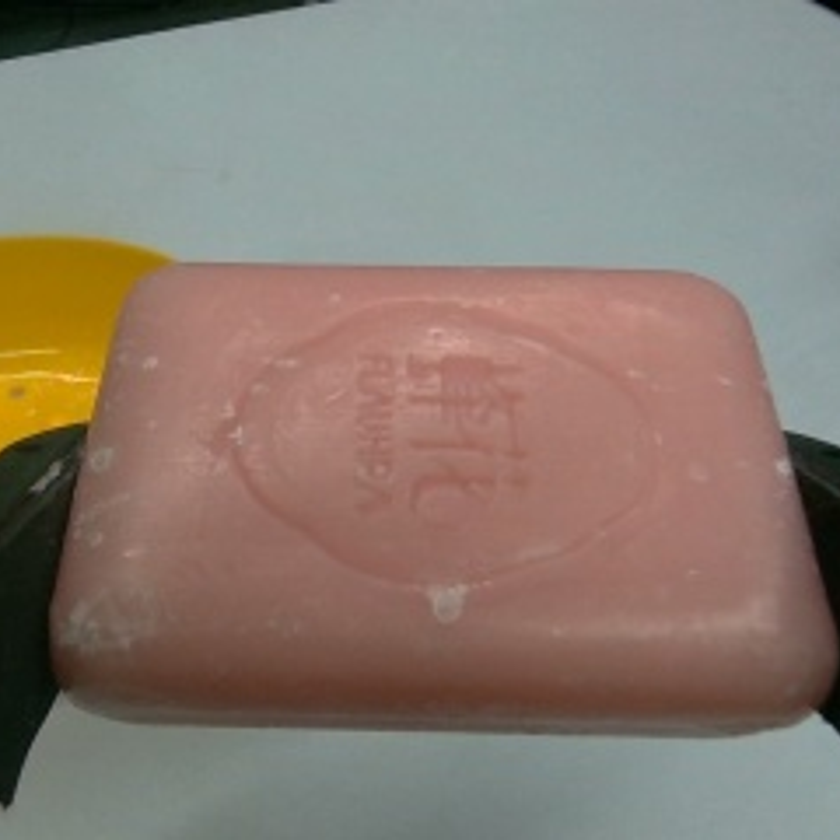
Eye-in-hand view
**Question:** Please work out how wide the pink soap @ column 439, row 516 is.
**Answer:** 48 millimeters.

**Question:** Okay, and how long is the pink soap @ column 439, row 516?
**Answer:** 71 millimeters.

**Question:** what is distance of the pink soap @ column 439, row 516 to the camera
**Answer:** 72 millimeters.

